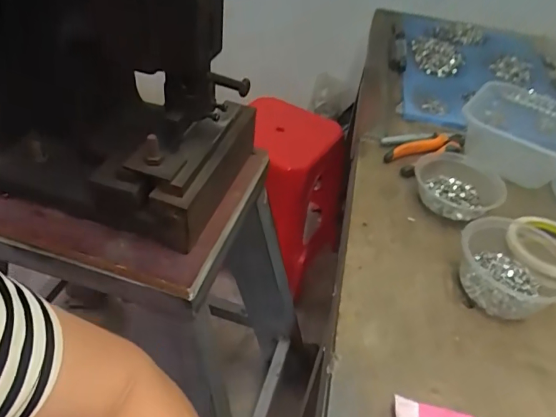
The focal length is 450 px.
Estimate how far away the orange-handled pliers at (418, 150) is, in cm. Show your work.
Opposite edges: (399, 172), (464, 138)
Physical size parallel to the image plane ≈ 10.9 cm
Apparent size = √((464 - 399)² + (172 - 138)²) = 73 px
Depth = focal length · physical size / apparent size = 450 · 10.9 / 73 = 67.2 cm
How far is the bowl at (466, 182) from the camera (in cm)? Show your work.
Opposite edges: (417, 186), (506, 186)
Physical size parallel to the image plane ≈ 11.9 cm
Apparent size = 506 - 417 = 89 px
Depth = focal length · physical size / apparent size = 450 · 11.9 / 89 = 60.2 cm
